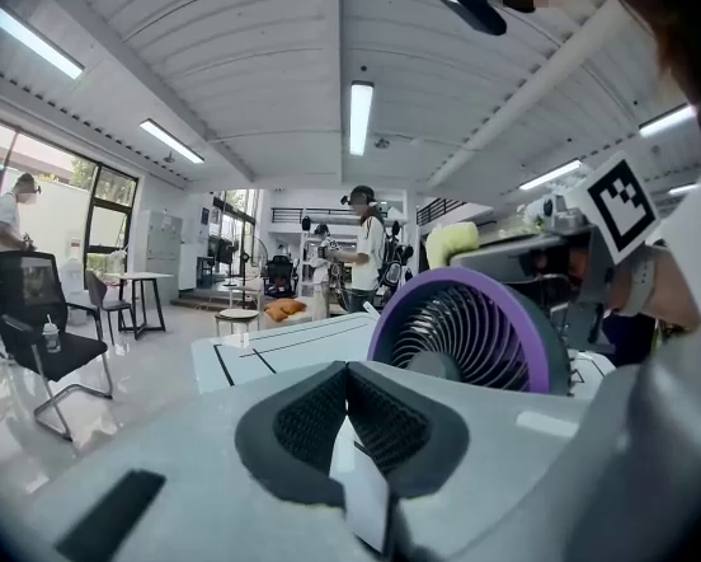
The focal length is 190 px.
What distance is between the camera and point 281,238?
15.610 feet

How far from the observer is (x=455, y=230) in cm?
17.3

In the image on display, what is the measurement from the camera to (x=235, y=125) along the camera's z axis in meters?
1.92

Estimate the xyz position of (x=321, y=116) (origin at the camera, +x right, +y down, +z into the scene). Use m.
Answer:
(-0.356, -2.098, 1.930)

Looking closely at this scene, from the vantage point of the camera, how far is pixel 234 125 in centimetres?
191.5

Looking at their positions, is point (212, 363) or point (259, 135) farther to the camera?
point (259, 135)

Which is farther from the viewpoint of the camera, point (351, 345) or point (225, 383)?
point (351, 345)

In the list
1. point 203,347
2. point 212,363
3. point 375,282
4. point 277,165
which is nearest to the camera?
point 212,363

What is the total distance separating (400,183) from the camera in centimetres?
370.7

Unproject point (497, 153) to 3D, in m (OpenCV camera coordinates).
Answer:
(2.383, -1.997, 2.245)

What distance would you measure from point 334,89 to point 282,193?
3675mm

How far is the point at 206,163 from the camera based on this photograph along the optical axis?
2770 millimetres

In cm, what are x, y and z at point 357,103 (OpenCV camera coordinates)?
(7.9, -168.0, 139.0)

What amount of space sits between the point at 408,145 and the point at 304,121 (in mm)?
1625

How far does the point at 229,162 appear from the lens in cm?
259.5

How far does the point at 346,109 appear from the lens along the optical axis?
175.1cm

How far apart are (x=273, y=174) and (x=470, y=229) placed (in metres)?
4.43

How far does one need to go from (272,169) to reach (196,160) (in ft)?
5.11

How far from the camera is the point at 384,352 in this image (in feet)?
0.58

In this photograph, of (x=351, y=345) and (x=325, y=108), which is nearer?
(x=351, y=345)

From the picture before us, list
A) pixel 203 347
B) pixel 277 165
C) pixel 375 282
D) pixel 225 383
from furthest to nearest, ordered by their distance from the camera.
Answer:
1. pixel 277 165
2. pixel 375 282
3. pixel 203 347
4. pixel 225 383

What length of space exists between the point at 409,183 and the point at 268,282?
3.54 meters

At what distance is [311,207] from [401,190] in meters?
2.31
